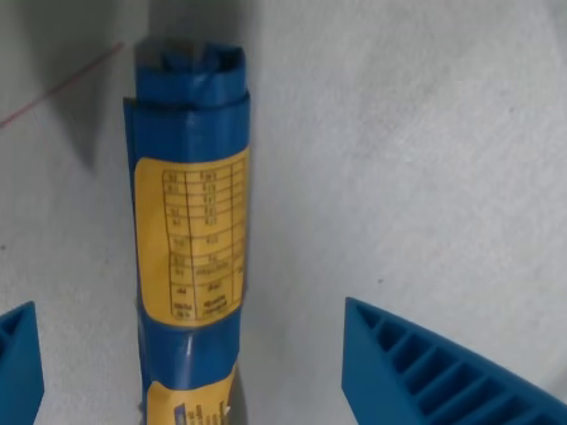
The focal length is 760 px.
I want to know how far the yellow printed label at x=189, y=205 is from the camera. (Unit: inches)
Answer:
Measured from the camera, the yellow printed label at x=189, y=205 is 8.1 in away.
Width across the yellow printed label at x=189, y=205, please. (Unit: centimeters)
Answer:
For the yellow printed label at x=189, y=205, the width is 3.1 cm.
